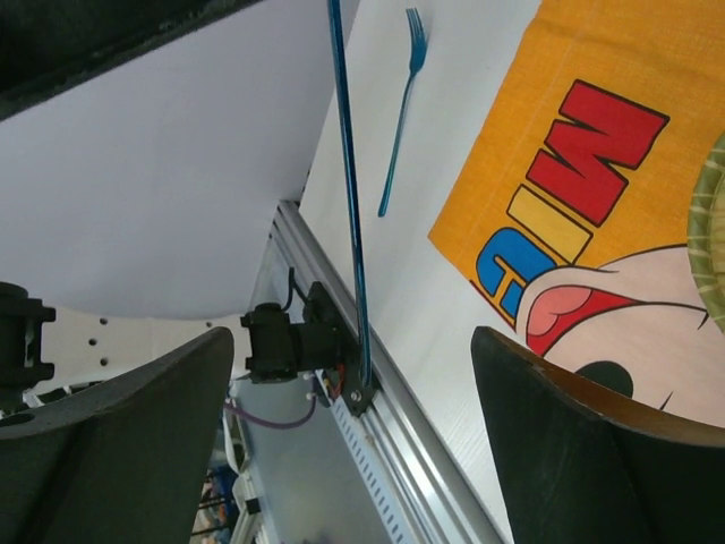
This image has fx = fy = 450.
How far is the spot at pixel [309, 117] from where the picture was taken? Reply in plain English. The spot at pixel [309, 117] sits about 27.7 inches away.
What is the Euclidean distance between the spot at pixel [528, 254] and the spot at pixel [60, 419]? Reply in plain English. Roughly 12.8 inches.
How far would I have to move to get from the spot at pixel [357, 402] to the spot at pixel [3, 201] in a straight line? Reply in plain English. Just about 21.7 inches.
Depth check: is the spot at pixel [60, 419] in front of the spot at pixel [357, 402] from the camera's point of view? yes
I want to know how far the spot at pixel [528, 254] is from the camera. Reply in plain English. It's roughly 13.4 inches from the lens.
